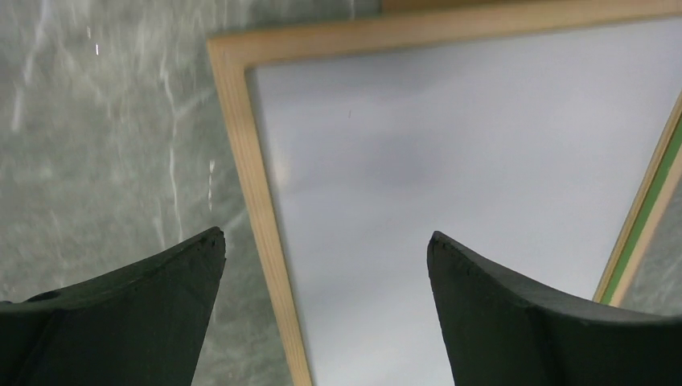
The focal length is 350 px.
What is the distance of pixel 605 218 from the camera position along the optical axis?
1.043 feet

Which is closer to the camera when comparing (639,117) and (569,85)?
(569,85)

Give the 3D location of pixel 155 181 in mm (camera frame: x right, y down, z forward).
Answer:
(-115, -9, 216)

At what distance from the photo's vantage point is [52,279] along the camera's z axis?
23.4 cm

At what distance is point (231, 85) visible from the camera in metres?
0.176

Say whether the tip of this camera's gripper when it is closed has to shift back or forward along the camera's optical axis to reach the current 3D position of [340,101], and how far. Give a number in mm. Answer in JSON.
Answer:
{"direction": "forward", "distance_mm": 66}

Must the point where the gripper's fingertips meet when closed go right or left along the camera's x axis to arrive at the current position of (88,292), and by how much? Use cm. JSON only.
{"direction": "left", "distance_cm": 5.2}

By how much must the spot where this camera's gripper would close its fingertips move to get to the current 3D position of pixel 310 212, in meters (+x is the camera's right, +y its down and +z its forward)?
(-0.016, -0.005, 0.101)

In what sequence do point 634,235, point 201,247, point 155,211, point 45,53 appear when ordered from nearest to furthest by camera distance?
1. point 201,247
2. point 45,53
3. point 155,211
4. point 634,235

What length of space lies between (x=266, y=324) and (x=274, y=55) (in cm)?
22.0

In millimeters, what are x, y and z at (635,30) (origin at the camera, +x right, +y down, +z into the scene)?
(199, -110, 231)

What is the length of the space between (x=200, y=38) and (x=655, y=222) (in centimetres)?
41.1

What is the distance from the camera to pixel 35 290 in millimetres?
236

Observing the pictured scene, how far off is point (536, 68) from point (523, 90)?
0.051ft

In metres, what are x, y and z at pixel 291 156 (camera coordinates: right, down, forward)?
(-0.032, -0.025, 0.226)

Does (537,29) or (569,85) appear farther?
(569,85)

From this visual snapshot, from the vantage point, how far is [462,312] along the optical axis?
0.350 feet

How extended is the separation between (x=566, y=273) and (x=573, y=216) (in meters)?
0.072

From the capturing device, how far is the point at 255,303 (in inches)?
11.09

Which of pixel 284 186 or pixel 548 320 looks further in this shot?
pixel 284 186

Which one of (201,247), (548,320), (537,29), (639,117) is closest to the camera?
(548,320)

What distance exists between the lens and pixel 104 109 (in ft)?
0.625

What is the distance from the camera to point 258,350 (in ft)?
1.014

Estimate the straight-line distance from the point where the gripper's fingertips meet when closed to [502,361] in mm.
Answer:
84

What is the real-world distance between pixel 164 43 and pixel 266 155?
81 mm

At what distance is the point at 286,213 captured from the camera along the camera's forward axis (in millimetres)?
246

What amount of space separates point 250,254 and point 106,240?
0.310 ft
